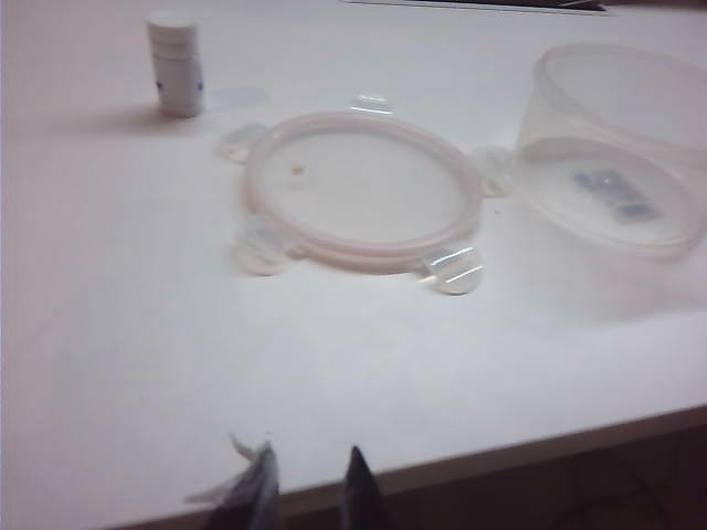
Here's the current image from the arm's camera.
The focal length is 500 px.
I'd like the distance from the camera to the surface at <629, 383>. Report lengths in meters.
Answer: 0.246 m.
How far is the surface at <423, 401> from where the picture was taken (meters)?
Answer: 0.226 m.
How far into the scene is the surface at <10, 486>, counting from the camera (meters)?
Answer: 0.182 m.
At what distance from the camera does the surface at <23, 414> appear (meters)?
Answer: 0.202 m.
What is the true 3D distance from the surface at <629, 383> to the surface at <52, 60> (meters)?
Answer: 0.476 m.
